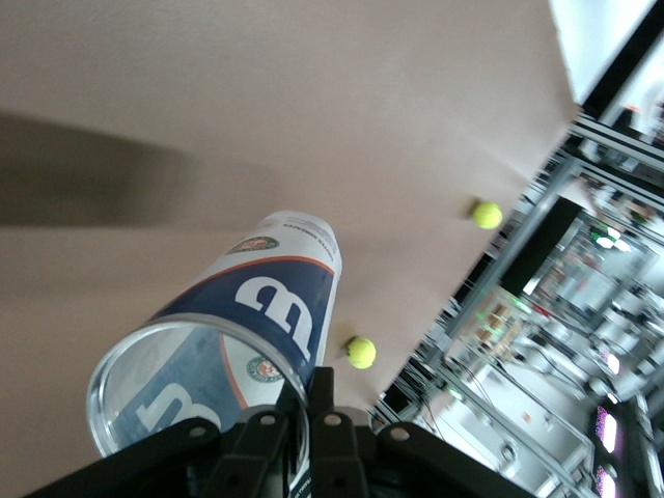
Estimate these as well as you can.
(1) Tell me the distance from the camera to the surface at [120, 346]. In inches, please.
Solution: 5.3in
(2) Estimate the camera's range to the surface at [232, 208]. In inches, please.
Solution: 16.4in
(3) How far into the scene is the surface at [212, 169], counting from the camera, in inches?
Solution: 14.5in
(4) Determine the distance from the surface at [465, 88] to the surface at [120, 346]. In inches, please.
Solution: 24.8in
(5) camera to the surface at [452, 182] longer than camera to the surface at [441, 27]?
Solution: yes
